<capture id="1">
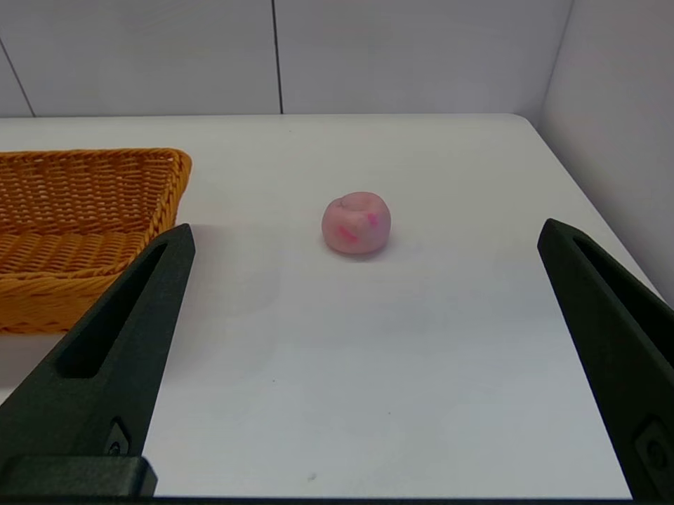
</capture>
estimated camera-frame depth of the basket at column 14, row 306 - 307 millimetres
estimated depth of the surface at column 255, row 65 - 628 millimetres
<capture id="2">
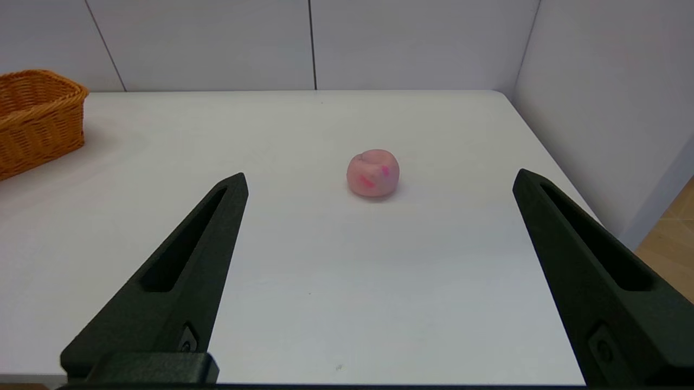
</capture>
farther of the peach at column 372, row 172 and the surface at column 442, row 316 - The peach at column 372, row 172
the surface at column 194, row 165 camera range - 485 millimetres
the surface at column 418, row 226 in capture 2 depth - 384 millimetres
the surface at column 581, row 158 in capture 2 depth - 461 millimetres
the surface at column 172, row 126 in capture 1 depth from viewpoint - 646 millimetres
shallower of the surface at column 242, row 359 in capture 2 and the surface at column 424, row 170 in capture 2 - The surface at column 242, row 359 in capture 2
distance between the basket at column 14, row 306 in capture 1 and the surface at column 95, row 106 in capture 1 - 465 millimetres
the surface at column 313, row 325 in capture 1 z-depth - 357 millimetres
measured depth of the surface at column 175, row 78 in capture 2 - 675 millimetres
